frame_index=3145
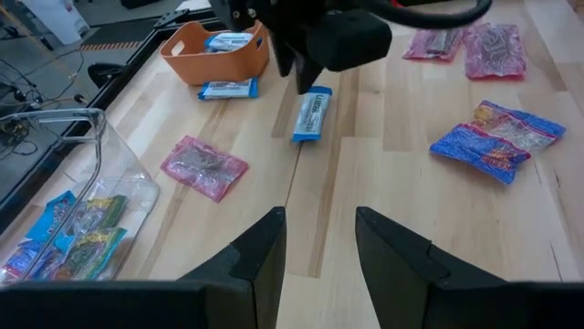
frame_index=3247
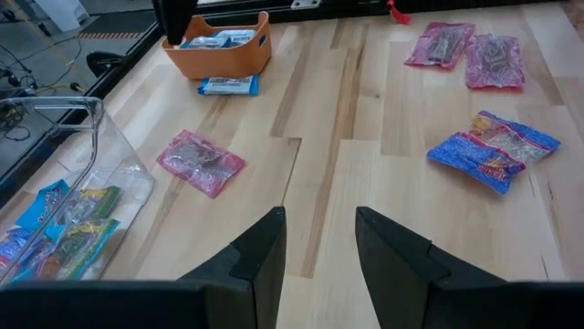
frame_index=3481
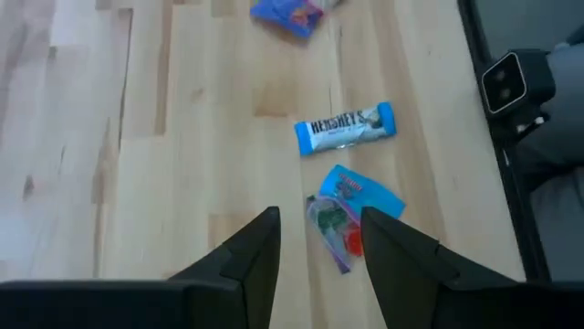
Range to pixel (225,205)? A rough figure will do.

Around 271 millimeters

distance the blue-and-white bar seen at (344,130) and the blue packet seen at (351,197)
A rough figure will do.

Around 64 millimeters

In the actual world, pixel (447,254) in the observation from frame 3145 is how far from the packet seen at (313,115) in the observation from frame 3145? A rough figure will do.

Around 284 millimeters

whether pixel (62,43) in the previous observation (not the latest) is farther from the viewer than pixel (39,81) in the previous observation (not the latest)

Yes

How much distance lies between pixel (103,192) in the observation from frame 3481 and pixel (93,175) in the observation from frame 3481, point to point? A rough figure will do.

Around 22 millimeters

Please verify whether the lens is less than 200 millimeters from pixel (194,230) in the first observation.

No

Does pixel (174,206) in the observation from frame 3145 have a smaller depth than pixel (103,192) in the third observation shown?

No

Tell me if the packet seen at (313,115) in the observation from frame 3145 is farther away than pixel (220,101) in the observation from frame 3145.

No

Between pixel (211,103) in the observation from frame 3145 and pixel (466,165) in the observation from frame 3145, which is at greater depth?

Pixel (211,103) in the observation from frame 3145

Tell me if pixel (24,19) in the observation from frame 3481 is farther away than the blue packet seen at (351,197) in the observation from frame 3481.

Yes

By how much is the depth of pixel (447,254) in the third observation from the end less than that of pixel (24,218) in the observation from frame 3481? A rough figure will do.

201 millimeters

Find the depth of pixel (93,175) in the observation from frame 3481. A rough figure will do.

Around 280 millimeters

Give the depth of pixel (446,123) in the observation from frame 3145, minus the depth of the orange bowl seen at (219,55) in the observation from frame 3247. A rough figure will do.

-97 millimeters

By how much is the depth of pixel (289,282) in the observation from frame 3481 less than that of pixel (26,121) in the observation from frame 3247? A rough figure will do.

1991 millimeters

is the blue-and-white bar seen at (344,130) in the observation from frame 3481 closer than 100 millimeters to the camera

No

